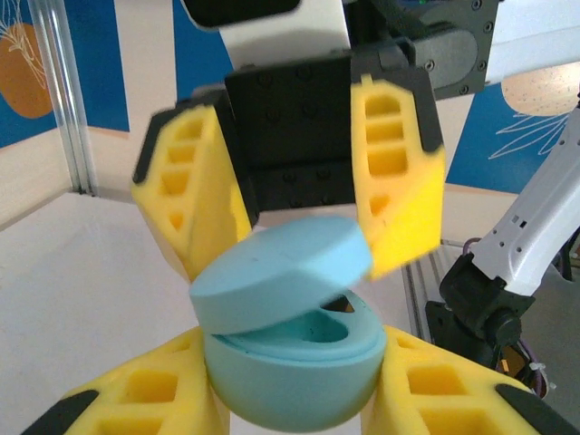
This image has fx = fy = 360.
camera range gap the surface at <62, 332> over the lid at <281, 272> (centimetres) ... 39.2
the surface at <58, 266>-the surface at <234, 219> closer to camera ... surface at <234, 219>
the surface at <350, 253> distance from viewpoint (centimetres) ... 6.5
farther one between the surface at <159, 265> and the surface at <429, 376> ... surface at <159, 265>
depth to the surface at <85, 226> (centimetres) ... 65.9
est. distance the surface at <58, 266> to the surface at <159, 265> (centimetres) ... 15.2
